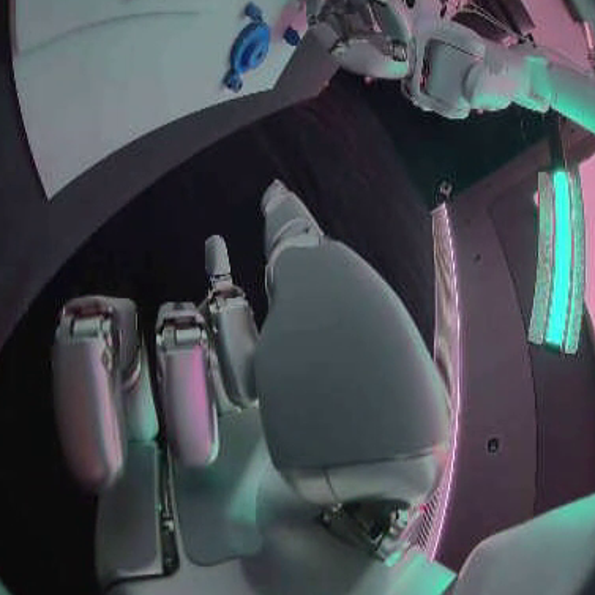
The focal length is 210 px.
- nearer of the spot at pixel 114,169 and the spot at pixel 310,70: spot at pixel 114,169
- the spot at pixel 149,142 camera range (m): 0.19
- true distance the spot at pixel 111,138 to the spot at pixel 433,196 (m): 3.11
